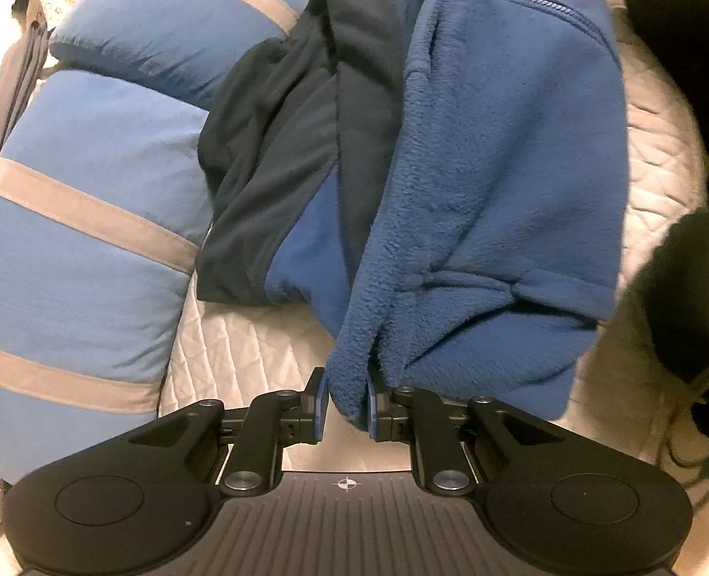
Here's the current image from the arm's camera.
> Give the 3D distance separating the pillow at (90, 226) and the surface at (301, 251). (in millimeters) Roughly is fine. Answer in JSON.
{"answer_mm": 259}
> Relative to the camera, is the surface at (191, 269) nearer than the quilt at (256, 349)? Answer in JSON.
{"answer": false}
> Give me the range from the camera to the surface at (175, 47). (in millimeters) Roughly is fine. Answer in JSON.
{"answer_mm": 328}
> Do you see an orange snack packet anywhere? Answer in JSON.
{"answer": false}
> Need the farther of the surface at (237, 261) and the surface at (480, 416) from the camera. Answer in JSON.
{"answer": "surface at (237, 261)"}
